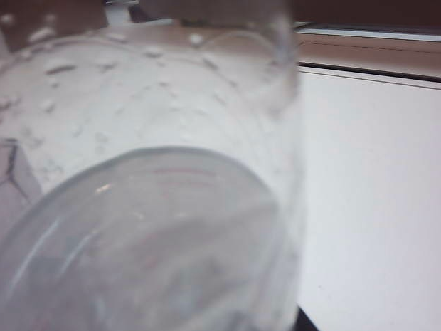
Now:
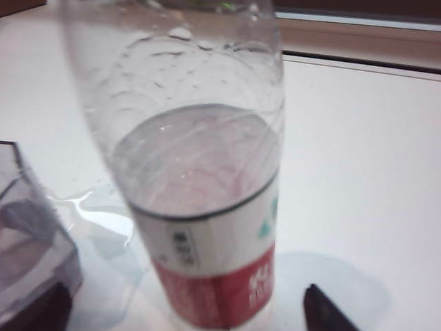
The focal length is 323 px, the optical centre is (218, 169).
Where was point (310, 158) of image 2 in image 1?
[364, 182]
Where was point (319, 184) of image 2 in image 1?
[374, 214]
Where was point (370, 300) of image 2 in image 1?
out of view
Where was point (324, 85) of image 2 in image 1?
[384, 102]
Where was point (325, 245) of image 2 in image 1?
[380, 291]
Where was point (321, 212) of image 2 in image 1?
[375, 248]
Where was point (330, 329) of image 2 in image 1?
on the gripper
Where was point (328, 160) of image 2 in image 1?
[386, 186]
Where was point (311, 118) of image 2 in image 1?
[367, 137]
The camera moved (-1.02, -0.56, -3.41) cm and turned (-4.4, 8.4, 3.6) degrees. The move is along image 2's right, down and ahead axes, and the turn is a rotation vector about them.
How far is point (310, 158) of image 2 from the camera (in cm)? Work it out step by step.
Same point in image 1: (364, 182)
Lens distortion: small
Corrected for the turn = (364, 182) rotated by (4.4, -8.4, -3.6) degrees = (310, 150)
Disparity in y = 150 - 158 = -8 px, too small to triangulate
Depth ≈ 30.1 cm
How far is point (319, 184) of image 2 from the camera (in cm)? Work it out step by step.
Same point in image 1: (374, 214)
Lens distortion: small
Corrected for the turn = (374, 214) rotated by (4.4, -8.4, -3.6) degrees = (320, 179)
Disparity in y = 179 - 184 = -5 px, too small to triangulate
Depth ≈ 27.6 cm
